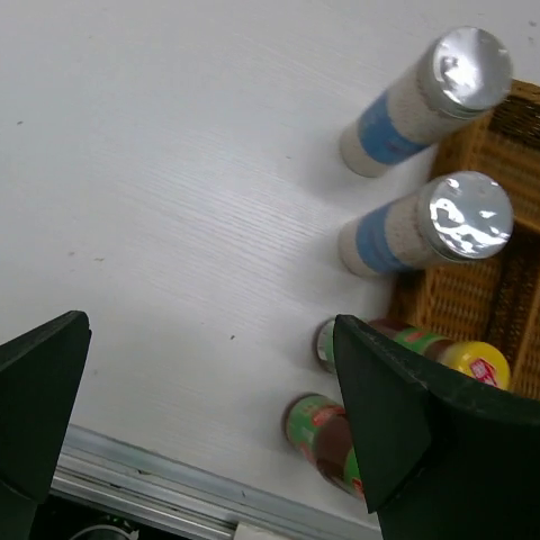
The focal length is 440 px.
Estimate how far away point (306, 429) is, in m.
0.340
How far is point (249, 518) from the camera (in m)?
0.396
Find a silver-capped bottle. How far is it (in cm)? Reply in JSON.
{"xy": [461, 78], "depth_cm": 28.2}
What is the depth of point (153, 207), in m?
0.398
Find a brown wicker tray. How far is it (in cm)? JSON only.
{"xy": [523, 300], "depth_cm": 38.7}
